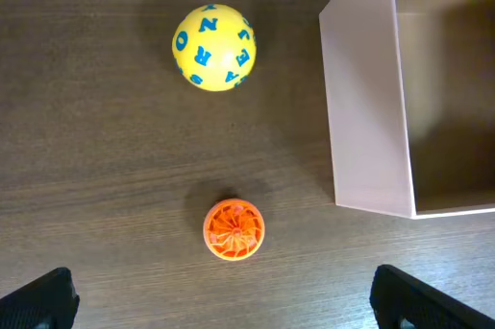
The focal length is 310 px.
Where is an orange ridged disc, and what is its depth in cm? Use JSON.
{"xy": [233, 230], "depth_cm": 25.7}
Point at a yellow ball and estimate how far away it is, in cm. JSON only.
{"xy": [213, 39], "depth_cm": 22.4}
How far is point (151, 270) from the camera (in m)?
0.276
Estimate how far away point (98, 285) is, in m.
0.271
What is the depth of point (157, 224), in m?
0.278
